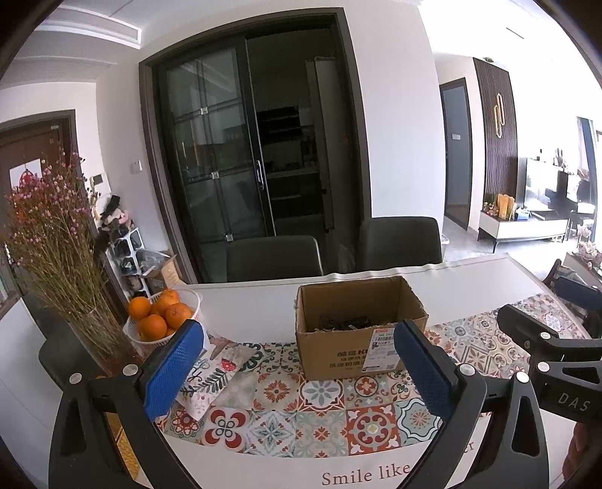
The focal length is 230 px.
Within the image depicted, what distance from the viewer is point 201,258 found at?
190.9 centimetres

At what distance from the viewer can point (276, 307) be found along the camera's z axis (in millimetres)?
689

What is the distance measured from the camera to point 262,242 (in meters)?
0.87

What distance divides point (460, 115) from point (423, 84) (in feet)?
8.14

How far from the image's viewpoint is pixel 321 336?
0.37 metres

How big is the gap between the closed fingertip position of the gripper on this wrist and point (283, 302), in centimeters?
59.2

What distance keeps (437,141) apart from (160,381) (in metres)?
1.80

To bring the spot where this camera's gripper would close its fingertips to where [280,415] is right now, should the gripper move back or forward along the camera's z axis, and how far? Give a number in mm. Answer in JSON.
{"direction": "forward", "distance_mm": 243}

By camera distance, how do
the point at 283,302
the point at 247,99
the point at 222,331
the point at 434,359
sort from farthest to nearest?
the point at 247,99 → the point at 283,302 → the point at 222,331 → the point at 434,359

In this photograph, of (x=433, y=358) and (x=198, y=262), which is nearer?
(x=433, y=358)

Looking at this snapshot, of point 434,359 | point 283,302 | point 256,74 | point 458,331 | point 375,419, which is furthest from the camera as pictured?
point 256,74

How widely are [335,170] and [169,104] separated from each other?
141.3cm

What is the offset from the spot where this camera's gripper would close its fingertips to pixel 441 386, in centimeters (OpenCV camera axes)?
(5.3, 1.3, -6.8)

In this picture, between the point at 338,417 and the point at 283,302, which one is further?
the point at 283,302

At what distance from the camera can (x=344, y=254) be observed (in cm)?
195.8

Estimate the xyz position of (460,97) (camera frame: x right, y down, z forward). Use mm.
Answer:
(2444, -2380, 2217)

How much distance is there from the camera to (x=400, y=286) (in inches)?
19.25

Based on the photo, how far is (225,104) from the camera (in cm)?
132.9

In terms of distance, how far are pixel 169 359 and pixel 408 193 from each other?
5.544 feet

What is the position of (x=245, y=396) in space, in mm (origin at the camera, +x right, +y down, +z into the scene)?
(-112, 301, 420)

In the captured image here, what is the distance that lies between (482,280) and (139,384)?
89.9cm

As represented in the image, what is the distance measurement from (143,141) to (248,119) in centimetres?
86.3

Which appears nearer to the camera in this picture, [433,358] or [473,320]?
[433,358]

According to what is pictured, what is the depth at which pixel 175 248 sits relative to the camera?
68.70 inches

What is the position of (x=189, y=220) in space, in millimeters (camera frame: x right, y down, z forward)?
(-899, -292, 1741)

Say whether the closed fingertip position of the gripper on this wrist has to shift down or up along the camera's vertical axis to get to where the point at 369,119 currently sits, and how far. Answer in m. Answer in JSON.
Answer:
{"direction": "up", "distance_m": 0.910}

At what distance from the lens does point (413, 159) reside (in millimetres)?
1355
